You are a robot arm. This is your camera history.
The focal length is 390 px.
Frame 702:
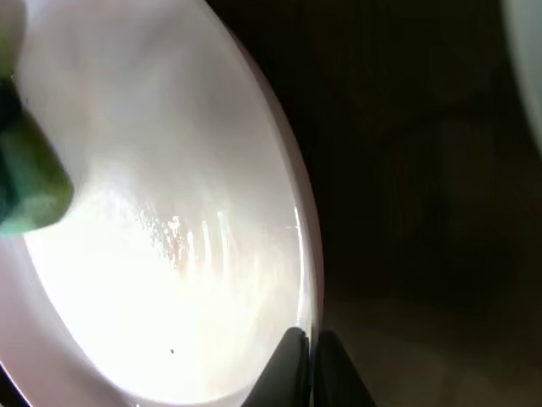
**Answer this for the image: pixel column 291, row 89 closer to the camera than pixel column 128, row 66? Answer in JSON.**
{"answer": true}

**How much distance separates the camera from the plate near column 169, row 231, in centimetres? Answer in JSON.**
{"answer_cm": 13.3}

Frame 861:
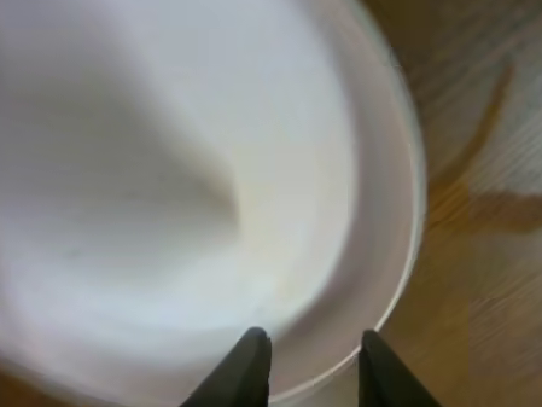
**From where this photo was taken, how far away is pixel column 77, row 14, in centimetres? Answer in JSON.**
{"answer_cm": 13.7}

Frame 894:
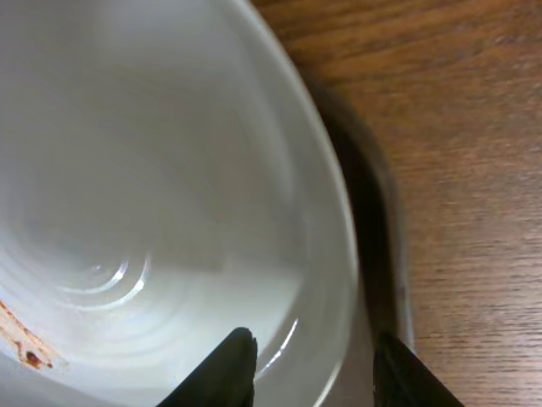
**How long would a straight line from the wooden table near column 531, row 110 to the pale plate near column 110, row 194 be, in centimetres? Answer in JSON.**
{"answer_cm": 13.0}

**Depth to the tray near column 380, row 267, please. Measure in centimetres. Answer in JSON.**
{"answer_cm": 11.4}

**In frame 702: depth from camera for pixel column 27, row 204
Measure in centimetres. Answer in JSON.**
{"answer_cm": 15.5}

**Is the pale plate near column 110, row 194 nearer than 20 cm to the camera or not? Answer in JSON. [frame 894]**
{"answer": true}

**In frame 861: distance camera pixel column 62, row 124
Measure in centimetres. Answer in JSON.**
{"answer_cm": 15.7}

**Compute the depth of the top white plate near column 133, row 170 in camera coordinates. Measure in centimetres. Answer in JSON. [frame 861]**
{"answer_cm": 16.1}

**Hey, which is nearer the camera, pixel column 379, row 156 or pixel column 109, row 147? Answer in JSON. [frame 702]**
{"answer": "pixel column 379, row 156"}

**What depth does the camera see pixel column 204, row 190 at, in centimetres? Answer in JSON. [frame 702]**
{"answer_cm": 12.1}

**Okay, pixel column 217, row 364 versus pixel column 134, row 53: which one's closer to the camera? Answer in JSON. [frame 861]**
{"answer": "pixel column 134, row 53"}

